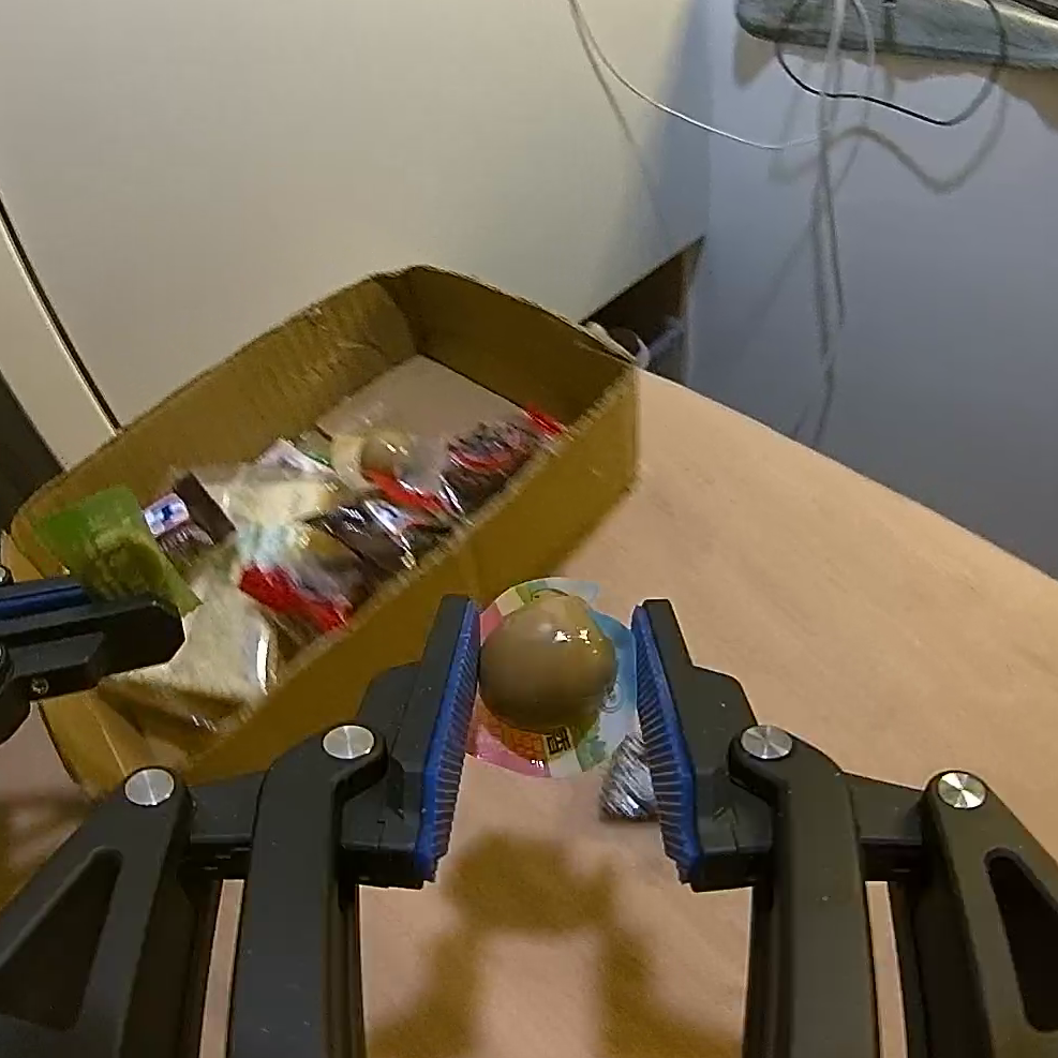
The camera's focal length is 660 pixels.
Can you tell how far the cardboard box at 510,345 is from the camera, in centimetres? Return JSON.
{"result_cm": 32}
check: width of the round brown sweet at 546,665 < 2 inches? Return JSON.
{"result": true}
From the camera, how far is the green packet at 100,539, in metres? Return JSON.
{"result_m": 0.12}
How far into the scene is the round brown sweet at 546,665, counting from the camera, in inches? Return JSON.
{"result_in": 4}
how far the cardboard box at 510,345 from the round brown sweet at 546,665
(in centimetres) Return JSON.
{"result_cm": 23}
